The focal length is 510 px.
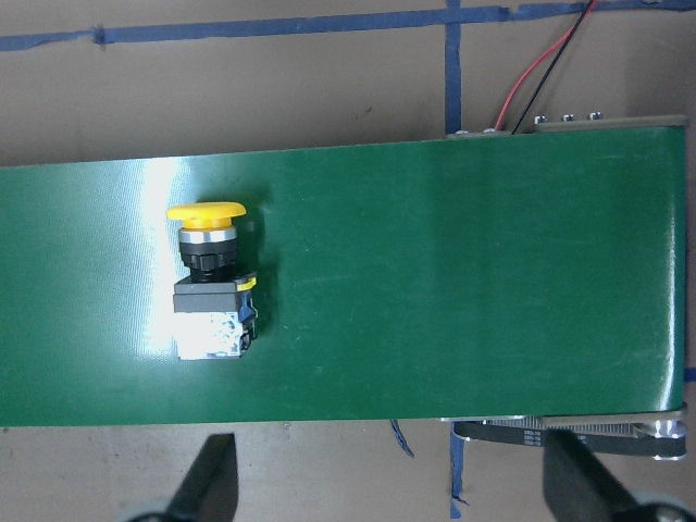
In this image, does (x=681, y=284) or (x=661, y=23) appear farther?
(x=661, y=23)

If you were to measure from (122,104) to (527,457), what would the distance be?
1.212 ft

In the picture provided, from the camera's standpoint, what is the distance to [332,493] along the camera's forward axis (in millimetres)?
363

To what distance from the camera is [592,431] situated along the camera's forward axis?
27.8 cm

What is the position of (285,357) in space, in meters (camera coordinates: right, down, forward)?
(-0.036, 0.054, 0.282)

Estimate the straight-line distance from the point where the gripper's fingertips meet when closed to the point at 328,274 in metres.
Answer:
0.13

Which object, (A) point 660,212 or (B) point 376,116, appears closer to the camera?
(A) point 660,212

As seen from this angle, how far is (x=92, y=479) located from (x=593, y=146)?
40.1 cm

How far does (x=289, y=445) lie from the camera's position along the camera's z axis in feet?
1.19

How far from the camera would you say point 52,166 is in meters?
0.28

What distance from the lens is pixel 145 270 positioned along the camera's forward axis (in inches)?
11.17

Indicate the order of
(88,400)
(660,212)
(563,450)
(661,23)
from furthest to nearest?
(661,23) > (88,400) > (660,212) > (563,450)

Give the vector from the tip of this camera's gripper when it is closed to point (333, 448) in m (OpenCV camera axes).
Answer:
(-0.024, 0.076, 0.199)

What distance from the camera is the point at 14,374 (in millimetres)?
293

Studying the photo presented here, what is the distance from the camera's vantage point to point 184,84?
340 mm

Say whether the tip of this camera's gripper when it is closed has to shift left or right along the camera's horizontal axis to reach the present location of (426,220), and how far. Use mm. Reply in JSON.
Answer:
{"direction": "right", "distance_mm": 29}

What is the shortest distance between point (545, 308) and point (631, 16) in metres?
0.20

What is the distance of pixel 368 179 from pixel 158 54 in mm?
181

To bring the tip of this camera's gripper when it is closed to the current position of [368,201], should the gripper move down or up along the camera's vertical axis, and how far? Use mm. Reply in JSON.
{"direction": "up", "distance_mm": 90}

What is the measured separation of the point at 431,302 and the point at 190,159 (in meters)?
0.15

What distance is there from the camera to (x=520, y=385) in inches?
10.77

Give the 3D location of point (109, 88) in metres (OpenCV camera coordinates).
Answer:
(-0.164, -0.117, 0.343)

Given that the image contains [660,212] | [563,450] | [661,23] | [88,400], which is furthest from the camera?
[661,23]

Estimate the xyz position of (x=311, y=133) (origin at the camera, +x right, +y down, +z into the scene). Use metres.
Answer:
(-0.026, -0.085, 0.338)

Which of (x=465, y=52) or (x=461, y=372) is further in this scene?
(x=465, y=52)

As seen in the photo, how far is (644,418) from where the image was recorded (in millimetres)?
269

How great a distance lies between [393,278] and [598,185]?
0.12 m
